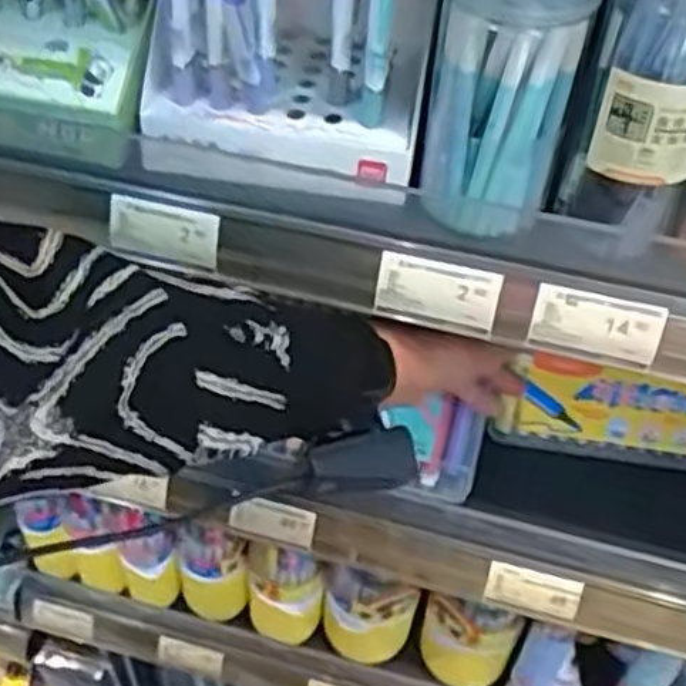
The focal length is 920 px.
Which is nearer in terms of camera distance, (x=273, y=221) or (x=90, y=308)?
(x=90, y=308)

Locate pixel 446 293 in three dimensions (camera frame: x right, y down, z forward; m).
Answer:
(0.056, -0.027, 0.499)

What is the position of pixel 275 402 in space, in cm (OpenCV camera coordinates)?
(-3.4, 2.9, 46.3)

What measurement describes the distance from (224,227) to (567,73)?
199 mm

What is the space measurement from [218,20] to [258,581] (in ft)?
1.704

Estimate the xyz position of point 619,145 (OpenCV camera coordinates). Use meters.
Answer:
(0.132, -0.094, 0.440)

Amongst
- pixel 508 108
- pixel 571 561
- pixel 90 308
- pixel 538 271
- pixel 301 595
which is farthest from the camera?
pixel 301 595

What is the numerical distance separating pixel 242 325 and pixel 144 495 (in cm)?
32.4

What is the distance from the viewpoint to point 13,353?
1.096ft

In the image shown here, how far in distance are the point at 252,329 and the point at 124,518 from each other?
1.463ft

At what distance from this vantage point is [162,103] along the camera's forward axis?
498 millimetres

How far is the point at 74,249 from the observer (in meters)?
0.388

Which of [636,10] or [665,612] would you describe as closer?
[636,10]

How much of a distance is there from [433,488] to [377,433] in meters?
0.177

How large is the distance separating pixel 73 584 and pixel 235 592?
6.48 inches

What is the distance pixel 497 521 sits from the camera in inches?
26.17

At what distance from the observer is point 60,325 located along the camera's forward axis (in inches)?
14.33

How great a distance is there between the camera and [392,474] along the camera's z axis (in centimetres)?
53.5

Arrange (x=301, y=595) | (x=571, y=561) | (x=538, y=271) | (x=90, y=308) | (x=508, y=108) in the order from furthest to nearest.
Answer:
1. (x=301, y=595)
2. (x=571, y=561)
3. (x=538, y=271)
4. (x=508, y=108)
5. (x=90, y=308)

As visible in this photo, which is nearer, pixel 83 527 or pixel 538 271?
pixel 538 271

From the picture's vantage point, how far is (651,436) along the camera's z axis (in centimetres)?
70.6

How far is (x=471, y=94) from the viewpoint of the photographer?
446 millimetres

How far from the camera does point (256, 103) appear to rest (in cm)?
50.4
